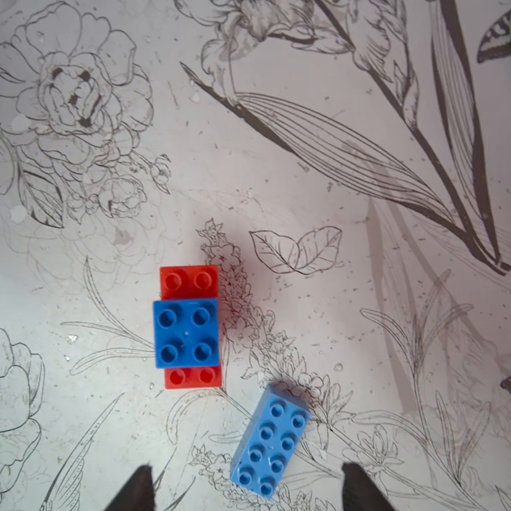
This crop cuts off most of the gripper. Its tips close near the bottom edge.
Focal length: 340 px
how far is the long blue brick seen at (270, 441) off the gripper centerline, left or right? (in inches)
Something like 0.5 inches right.
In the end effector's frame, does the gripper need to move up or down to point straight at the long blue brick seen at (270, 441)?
Move down.
